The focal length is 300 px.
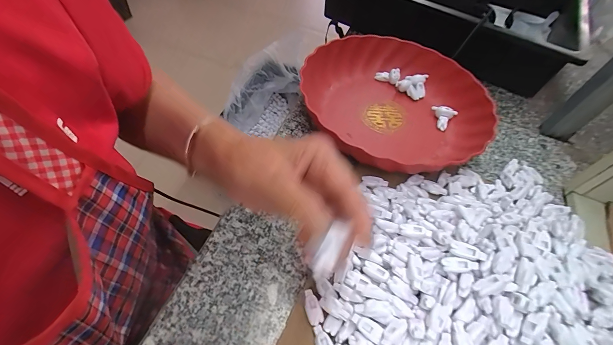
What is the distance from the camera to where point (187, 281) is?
0.27 meters

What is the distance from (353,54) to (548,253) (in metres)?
0.34

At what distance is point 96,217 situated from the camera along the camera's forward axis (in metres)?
0.19

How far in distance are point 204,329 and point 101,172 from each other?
14.9cm

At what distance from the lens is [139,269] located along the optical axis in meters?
0.23

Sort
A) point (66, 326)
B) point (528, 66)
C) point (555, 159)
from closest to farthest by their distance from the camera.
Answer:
1. point (66, 326)
2. point (555, 159)
3. point (528, 66)

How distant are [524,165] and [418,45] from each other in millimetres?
226

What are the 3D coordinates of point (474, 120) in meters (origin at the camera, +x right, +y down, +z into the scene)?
(0.223, -0.069, 0.398)

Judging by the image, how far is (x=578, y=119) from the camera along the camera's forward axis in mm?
419

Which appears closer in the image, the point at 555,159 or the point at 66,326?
the point at 66,326

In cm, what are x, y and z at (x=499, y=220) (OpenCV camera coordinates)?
(19.1, 4.8, 29.7)

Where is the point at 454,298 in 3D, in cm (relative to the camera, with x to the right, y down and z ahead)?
(12.1, 10.3, 24.4)

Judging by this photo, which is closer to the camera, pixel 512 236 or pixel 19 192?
pixel 19 192

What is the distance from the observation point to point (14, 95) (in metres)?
0.15

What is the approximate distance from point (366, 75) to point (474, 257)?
313mm

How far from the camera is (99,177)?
0.19m

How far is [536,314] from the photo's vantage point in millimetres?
227

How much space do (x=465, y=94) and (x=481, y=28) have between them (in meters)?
0.14

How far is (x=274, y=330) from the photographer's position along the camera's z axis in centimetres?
25.3

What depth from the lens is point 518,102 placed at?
0.51 metres

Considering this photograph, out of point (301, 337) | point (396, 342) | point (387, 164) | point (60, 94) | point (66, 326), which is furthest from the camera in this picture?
point (387, 164)

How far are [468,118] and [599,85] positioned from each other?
16.1 centimetres

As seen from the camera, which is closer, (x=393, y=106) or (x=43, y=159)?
(x=43, y=159)
